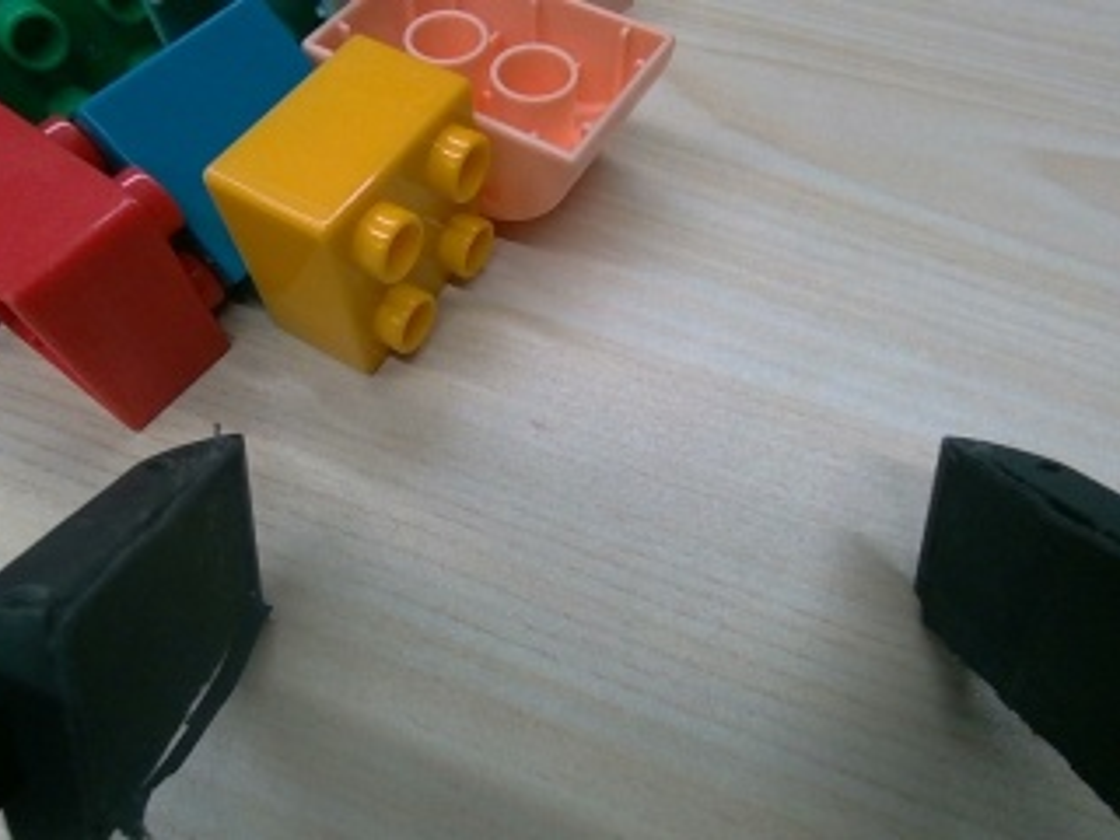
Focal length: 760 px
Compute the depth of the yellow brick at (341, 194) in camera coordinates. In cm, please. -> 8.9 centimeters
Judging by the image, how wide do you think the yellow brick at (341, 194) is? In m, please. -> 0.040 meters
